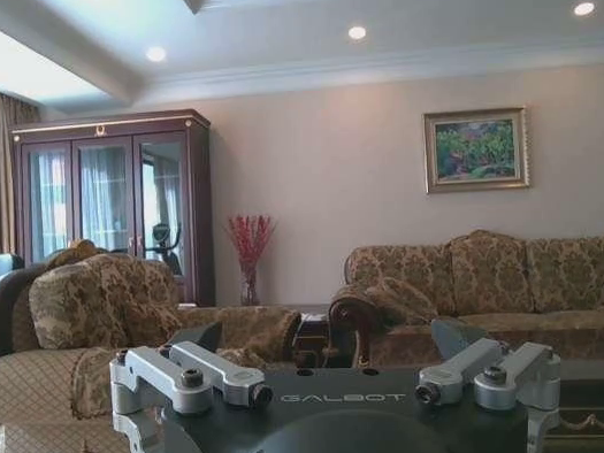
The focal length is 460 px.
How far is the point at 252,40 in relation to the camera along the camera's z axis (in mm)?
3368

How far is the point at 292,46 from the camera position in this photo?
3.486m

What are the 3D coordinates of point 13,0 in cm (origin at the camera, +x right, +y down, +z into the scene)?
(-171.5, -134.4, 267.7)

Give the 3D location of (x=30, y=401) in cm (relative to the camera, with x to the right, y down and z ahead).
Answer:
(-84.5, 54.7, 140.4)

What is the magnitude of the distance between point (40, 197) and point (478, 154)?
3.559 metres

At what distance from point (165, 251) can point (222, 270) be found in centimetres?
51.5

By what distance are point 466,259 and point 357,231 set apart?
875 millimetres

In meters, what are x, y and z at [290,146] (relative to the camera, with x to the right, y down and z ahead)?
(-0.095, -0.670, 3.806)

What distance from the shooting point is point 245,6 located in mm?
2878

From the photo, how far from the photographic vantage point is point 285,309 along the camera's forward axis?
2.366 metres

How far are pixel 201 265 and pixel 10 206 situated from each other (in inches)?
64.86

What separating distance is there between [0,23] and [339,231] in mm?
2644

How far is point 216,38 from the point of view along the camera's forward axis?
3.303m

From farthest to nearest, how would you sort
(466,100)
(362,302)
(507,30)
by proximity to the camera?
(466,100)
(507,30)
(362,302)

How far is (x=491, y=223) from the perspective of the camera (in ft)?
11.706

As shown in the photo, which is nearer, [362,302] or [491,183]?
[362,302]

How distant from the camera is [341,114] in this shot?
376.2cm

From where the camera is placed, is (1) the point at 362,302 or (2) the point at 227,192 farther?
(2) the point at 227,192

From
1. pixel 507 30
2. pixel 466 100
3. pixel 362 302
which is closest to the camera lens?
pixel 362 302

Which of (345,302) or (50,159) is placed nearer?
(345,302)

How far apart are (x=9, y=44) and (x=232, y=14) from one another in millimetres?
1400

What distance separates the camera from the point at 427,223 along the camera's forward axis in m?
3.635

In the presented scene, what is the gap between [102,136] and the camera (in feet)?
11.654
